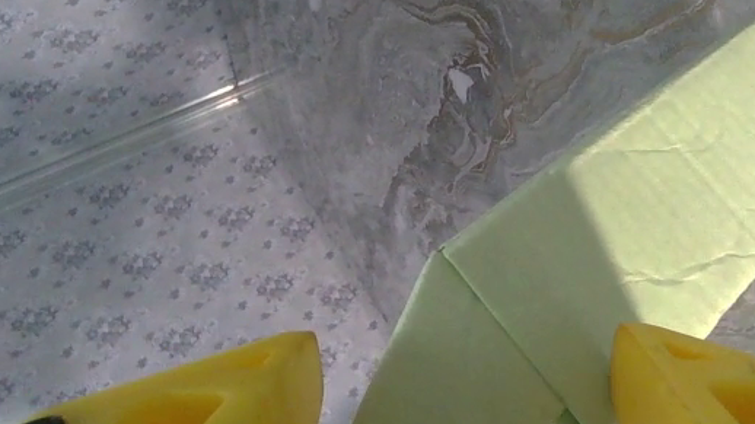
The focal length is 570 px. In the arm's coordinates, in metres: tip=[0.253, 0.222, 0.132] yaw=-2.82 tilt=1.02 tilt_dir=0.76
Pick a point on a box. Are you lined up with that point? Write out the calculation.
Box: at (678, 213)
Going straight down, the gripper lands at: (480, 346)
Error right in the picture ≈ 0.001 m
Error up in the picture ≈ 0.004 m
Picture right, in the arm's axes = (cos(yaw), sin(yaw)) = (cos(-2.82), sin(-2.82)) = (-0.949, -0.316)
Picture up, in the arm's axes = (-sin(yaw), cos(yaw)) = (0.316, -0.949)
Move = error right × picture right + error up × picture up = 0.001 × (-0.949, -0.316) + 0.004 × (0.316, -0.949) = (0.000, -0.004) m
Goal = tip + move = (0.253, 0.222) + (0.000, -0.004) = (0.253, 0.218) m
Length of the move = √(0.000² + (-0.004)²) = 0.004 m
Lined up (within 0.02 m)? 0.004 < 0.02, so yes
